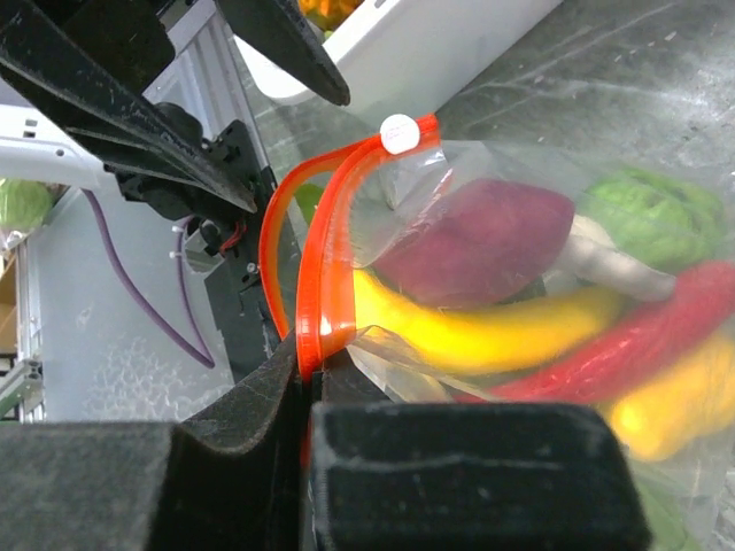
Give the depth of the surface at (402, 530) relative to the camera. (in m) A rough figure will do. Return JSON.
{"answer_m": 0.03}
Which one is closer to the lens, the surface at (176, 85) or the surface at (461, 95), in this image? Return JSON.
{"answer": "surface at (461, 95)"}
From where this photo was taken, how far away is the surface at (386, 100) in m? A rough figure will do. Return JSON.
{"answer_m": 0.37}
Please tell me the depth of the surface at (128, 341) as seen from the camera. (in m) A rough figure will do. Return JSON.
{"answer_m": 0.60}
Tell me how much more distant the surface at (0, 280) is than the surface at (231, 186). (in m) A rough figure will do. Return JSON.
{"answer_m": 2.29}
